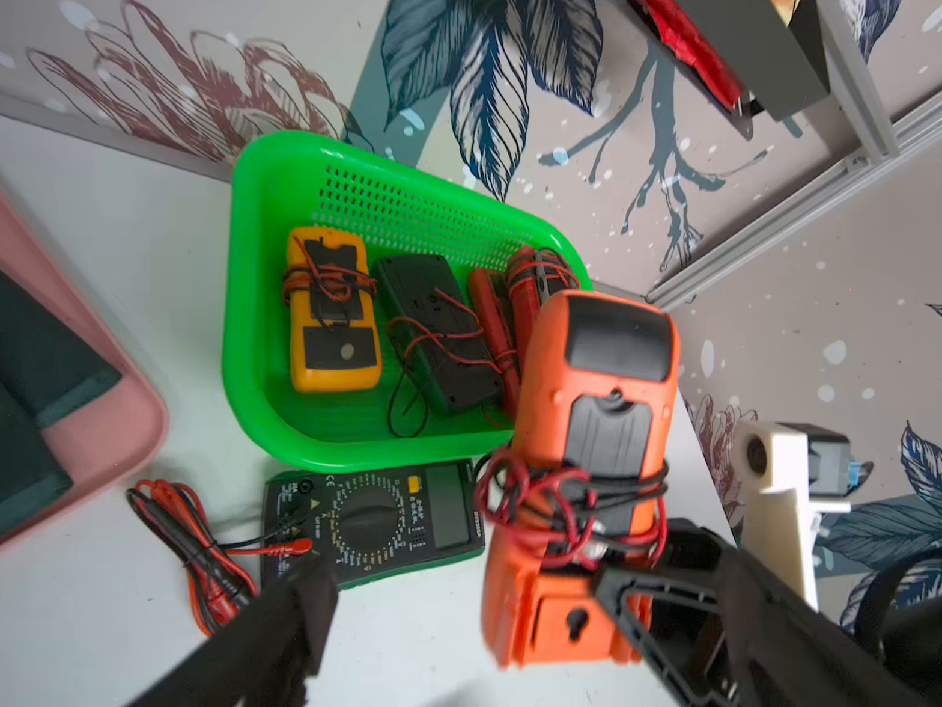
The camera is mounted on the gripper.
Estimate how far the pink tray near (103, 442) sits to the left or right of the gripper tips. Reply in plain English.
The left/right gap between the gripper fingers and the pink tray measures 264 mm left.
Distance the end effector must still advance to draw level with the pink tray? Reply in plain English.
Looking down the gripper's axis, the fingertips are behind the pink tray by 135 mm.
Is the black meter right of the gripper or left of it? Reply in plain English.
In this image, the black meter sits on the gripper's left.
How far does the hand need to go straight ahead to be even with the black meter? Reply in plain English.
The black meter lies ahead of the gripper tips, along the gripper axis, by 162 mm.
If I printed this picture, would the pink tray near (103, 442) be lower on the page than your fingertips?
No.
